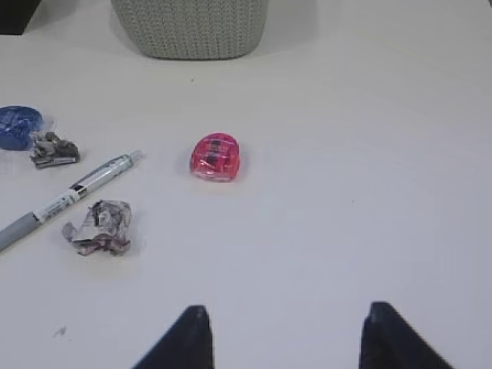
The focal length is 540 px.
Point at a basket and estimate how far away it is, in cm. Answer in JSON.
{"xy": [195, 11], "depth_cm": 47.3}
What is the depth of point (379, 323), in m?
0.105
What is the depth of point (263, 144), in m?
0.458
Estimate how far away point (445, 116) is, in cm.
48.2
